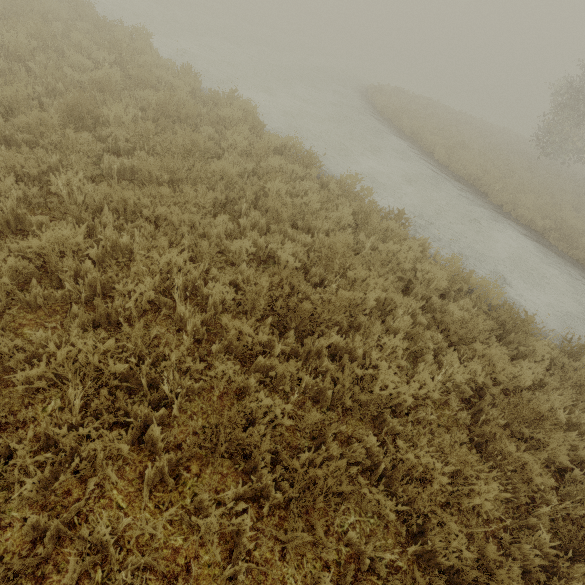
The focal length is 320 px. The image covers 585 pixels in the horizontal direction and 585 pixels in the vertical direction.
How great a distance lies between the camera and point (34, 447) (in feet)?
8.28

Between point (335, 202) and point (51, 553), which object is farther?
point (335, 202)

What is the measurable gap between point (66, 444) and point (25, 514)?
52cm

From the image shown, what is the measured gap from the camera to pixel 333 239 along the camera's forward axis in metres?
5.57

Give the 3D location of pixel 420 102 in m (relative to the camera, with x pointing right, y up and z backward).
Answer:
(9.00, 13.35, -23.04)

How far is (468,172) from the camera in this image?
14114mm

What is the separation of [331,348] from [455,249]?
6.09 m

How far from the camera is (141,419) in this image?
2.70 meters

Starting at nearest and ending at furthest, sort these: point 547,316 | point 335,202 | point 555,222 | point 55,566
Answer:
point 55,566 < point 335,202 < point 547,316 < point 555,222

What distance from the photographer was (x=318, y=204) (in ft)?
20.2

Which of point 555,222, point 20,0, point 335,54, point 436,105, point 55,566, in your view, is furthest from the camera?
point 335,54

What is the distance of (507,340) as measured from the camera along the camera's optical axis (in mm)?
5725

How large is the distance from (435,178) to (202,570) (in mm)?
14010

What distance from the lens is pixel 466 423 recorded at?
425 cm

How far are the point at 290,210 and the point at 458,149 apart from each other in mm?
13826

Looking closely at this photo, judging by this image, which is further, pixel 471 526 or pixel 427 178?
pixel 427 178

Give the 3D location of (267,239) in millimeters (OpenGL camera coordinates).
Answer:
(-408, 854, -5221)

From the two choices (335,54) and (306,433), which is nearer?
(306,433)

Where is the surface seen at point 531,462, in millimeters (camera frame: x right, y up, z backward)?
(2611, -1861, -3451)

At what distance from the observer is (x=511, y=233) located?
11287 millimetres

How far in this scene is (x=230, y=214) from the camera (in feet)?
19.3
